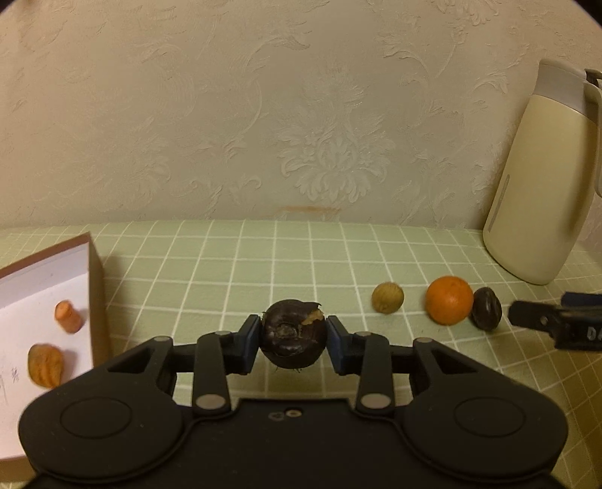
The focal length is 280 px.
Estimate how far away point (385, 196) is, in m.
0.34
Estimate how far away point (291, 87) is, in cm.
26.0
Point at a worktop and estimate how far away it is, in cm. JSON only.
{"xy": [263, 263], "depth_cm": 26.6}
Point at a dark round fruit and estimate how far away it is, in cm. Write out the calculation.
Position in the image: (294, 335)
Edge pixels: (291, 369), (297, 300)
Size in the image = sqrt((297 - 291)**2 + (369 - 300)**2) = 69 px
Physical size ~ 3.5 cm
Distance = focal length * physical size / size in the image = 280 * 3.5 / 69 = 14.2 cm
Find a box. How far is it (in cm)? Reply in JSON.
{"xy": [96, 286], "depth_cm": 19.7}
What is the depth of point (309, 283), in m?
0.25
